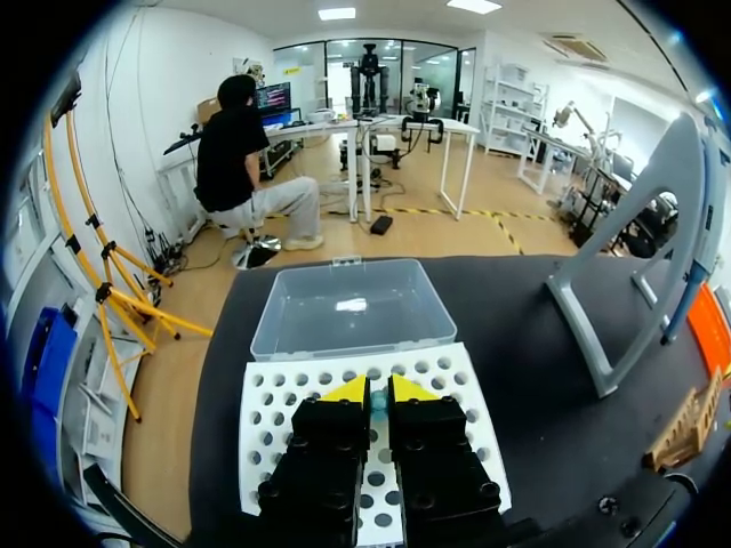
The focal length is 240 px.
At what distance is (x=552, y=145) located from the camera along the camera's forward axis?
1.909m

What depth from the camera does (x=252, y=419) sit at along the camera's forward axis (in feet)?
0.330

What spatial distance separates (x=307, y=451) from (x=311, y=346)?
0.135 m

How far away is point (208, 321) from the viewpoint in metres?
1.104

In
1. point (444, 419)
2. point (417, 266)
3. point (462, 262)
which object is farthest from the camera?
point (462, 262)

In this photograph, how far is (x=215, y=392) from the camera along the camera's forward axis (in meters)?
0.165

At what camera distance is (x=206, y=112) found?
1.544 m

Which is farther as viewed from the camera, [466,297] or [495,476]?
[466,297]

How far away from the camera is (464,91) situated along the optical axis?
12.571 ft

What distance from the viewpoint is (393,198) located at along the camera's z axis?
2.036 meters

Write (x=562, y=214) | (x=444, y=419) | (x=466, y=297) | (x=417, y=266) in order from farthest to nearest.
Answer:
(x=562, y=214) → (x=466, y=297) → (x=417, y=266) → (x=444, y=419)

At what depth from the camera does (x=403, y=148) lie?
120.73 inches

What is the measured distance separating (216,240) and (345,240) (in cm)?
110.5

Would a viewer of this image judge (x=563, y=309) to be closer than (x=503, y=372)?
No

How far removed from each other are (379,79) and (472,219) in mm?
1955

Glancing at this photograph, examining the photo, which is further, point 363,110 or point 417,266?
point 363,110

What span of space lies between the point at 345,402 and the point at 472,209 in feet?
7.057

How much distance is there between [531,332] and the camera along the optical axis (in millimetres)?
212

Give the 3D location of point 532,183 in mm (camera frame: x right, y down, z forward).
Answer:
(2003, -1329, 2473)

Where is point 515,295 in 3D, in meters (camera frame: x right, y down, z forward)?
(0.158, 0.011, 0.247)

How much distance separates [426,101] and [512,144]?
3.550 metres

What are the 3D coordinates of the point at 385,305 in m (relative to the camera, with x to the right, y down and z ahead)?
(0.007, 0.018, 0.223)

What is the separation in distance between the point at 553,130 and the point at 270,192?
5099mm
